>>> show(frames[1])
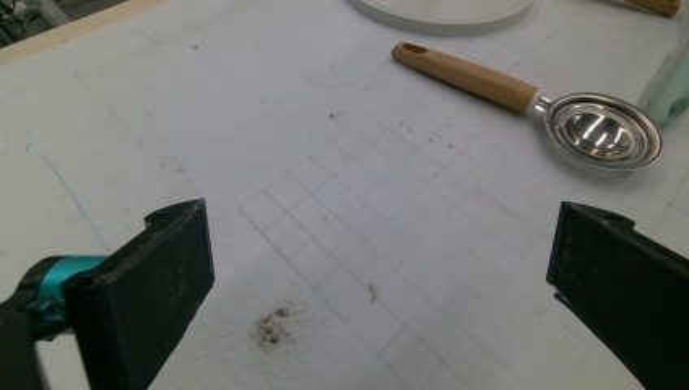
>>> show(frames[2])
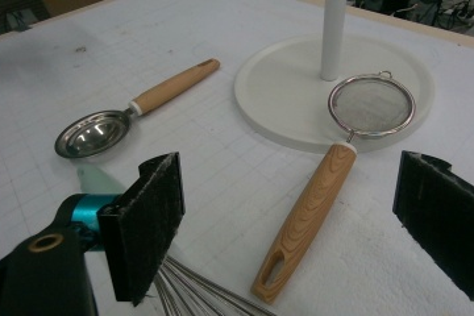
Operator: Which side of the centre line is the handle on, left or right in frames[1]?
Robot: Right
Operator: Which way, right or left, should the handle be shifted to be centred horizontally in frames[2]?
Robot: Left
